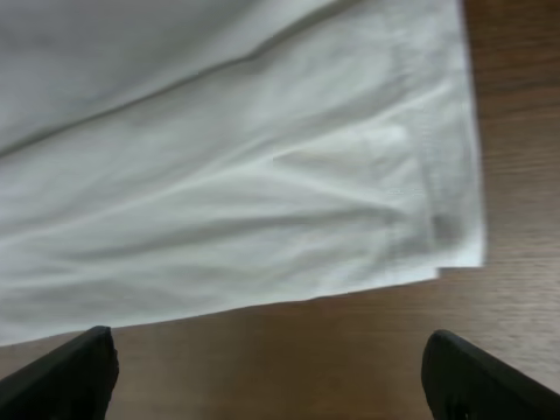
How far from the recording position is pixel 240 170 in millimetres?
206

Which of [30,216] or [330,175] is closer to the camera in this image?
[330,175]

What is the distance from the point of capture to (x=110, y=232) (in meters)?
0.234

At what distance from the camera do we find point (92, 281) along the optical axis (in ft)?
0.816

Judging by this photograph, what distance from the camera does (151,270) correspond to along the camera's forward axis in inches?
9.35

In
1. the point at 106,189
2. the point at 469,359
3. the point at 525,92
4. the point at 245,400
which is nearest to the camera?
the point at 469,359

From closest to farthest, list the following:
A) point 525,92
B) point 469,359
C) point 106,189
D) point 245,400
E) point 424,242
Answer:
point 469,359
point 525,92
point 424,242
point 106,189
point 245,400

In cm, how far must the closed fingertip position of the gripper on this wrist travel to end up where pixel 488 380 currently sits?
4.8

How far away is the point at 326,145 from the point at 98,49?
0.133 meters

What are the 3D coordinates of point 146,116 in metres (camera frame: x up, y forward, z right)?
(0.052, 0.207, -0.074)

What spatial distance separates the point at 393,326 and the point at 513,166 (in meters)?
0.106

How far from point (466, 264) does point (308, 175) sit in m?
0.095

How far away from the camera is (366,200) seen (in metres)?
0.199

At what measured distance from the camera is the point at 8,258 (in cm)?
25.5

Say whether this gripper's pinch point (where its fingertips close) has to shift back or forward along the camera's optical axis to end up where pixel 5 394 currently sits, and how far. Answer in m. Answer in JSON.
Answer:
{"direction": "back", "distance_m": 0.036}

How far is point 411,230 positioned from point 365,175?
0.125 feet

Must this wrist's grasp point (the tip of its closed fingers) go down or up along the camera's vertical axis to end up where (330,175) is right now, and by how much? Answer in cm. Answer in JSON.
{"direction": "up", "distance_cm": 5.2}

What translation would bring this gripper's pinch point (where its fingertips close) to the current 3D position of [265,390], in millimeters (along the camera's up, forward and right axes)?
(-85, 156, -7)

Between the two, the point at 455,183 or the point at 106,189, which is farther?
the point at 106,189

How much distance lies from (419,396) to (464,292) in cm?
7.5

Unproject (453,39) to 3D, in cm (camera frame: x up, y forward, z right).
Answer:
(7.7, 17.1, 7.8)

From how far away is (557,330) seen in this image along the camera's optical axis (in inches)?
8.03

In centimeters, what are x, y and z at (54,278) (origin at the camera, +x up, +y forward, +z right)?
(-4.7, 25.3, -15.4)

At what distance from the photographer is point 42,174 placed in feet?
0.754

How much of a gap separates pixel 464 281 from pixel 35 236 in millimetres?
265

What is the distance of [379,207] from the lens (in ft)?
0.654

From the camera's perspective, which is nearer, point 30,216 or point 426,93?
point 426,93
